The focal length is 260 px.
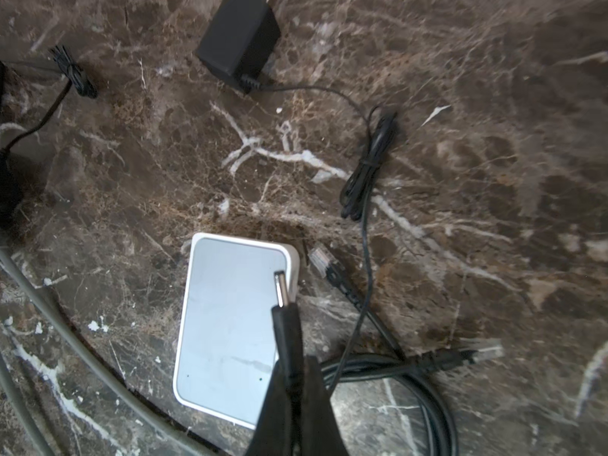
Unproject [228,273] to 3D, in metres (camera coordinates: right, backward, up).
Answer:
(-0.047, -0.160, -0.026)

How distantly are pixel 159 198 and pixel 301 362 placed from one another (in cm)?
17.9

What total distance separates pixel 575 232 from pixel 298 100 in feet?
0.580

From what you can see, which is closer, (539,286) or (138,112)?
(539,286)

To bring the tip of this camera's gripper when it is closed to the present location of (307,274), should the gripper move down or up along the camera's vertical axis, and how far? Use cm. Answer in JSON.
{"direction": "up", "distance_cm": 2.0}

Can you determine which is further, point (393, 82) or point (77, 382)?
point (77, 382)

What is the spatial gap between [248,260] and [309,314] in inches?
2.09

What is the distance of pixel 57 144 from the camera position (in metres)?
0.227

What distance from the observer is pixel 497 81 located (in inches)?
6.00

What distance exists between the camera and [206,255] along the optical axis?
164mm

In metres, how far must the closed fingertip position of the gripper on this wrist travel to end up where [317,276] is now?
0.080

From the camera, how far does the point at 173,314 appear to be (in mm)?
193

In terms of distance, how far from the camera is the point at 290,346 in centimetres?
7.4

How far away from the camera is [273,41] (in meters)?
0.180

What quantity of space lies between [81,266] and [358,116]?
0.825 ft

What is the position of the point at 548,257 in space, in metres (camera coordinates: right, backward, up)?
(0.133, -0.143, -0.015)

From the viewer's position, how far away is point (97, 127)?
8.57 inches

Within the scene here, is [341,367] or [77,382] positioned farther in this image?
[77,382]

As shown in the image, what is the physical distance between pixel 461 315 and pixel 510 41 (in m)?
0.153

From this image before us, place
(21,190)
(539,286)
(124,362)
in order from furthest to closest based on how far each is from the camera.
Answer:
(21,190) > (124,362) > (539,286)

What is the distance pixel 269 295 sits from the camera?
6.06 inches

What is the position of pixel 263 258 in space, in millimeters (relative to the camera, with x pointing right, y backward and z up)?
(-24, -156, -18)

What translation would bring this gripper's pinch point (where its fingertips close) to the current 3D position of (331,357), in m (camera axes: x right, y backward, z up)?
(0.021, -0.072, -0.028)

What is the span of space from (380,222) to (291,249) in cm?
5.8

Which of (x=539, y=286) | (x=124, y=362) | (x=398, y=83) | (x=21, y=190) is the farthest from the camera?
(x=21, y=190)

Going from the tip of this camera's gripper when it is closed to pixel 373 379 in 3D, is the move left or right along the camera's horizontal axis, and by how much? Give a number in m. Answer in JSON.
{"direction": "right", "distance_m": 0.043}

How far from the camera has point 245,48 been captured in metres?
0.164
